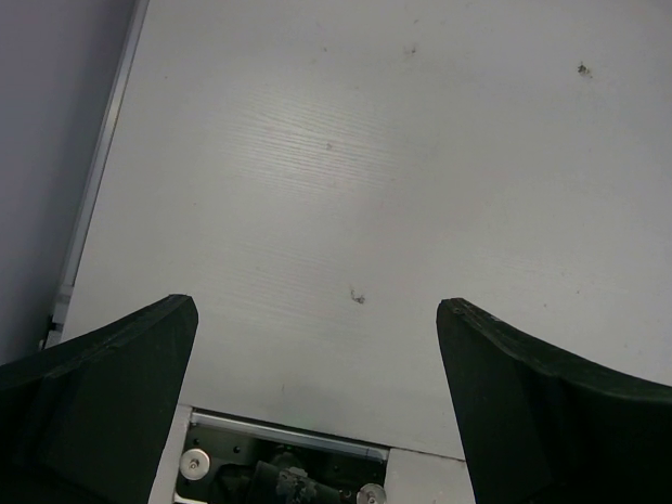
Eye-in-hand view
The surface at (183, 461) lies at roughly 411 mm from the camera.
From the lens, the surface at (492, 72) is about 459 mm away.
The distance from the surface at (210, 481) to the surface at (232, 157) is 325 mm.
